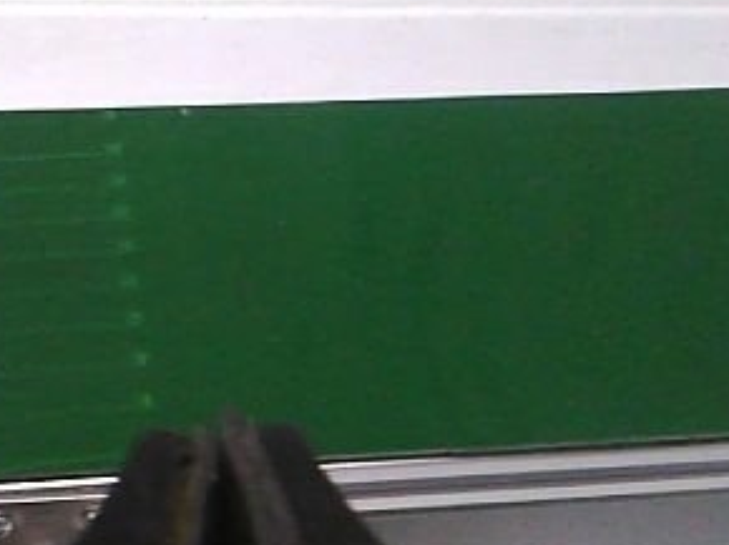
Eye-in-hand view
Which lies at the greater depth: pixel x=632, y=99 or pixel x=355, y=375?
pixel x=632, y=99
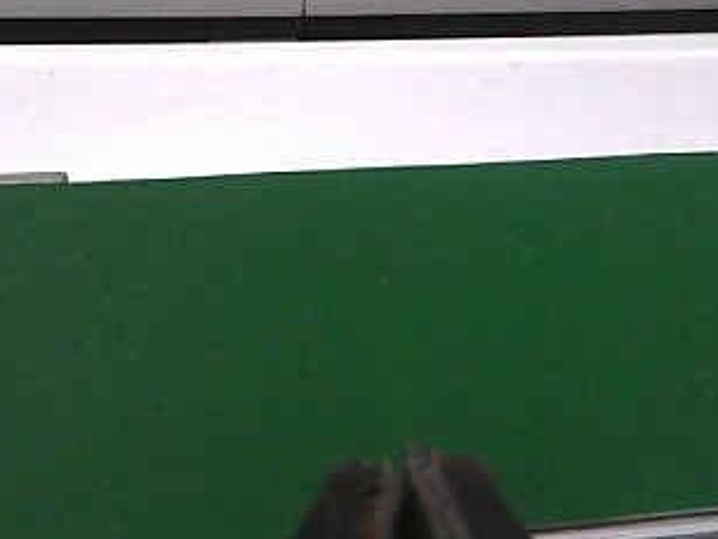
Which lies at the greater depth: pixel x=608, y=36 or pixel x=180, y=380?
pixel x=608, y=36
